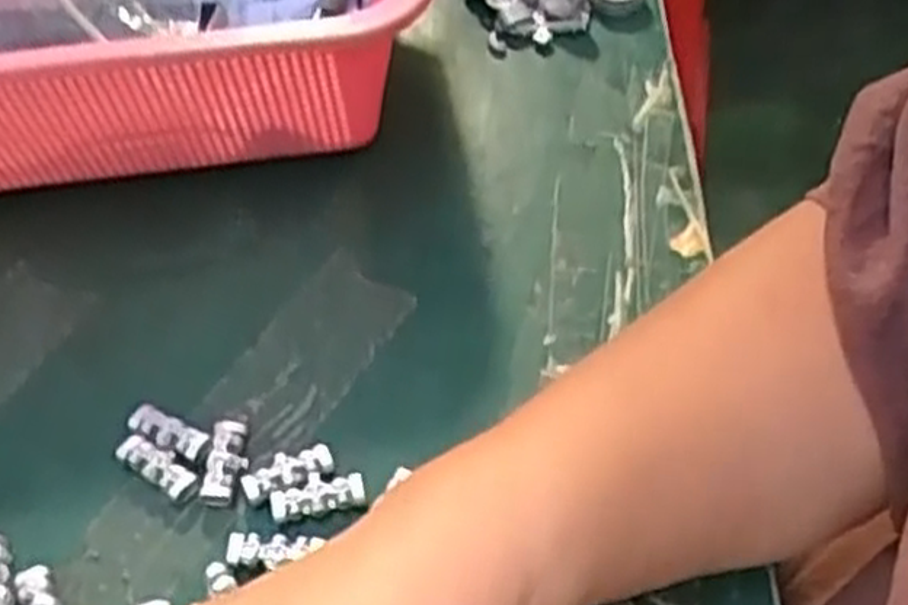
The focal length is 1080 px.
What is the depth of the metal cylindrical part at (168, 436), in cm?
36.6
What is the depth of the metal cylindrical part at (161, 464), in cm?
35.8
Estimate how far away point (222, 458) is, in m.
0.35
